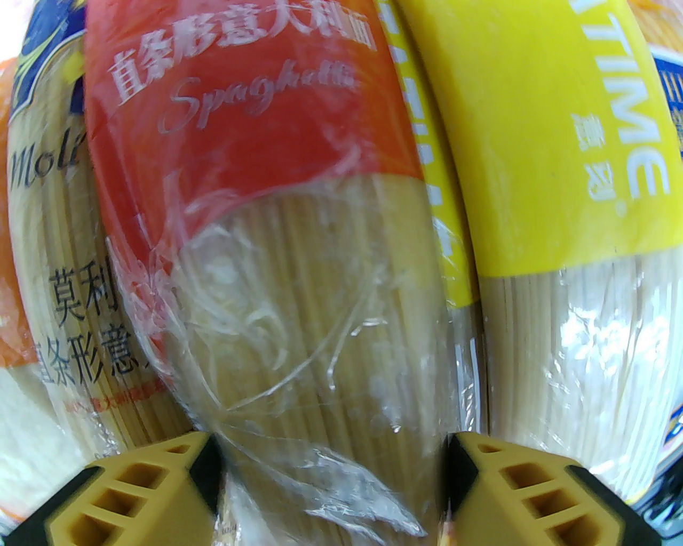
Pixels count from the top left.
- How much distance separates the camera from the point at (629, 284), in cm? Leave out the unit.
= 7.1
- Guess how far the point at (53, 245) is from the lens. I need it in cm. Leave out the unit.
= 7.4
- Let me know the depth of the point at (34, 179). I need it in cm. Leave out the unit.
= 7.0
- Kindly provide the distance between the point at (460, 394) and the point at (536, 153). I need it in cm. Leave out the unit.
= 7.3
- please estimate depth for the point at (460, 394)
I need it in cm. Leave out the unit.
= 10.1
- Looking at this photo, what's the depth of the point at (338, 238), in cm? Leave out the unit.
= 6.5
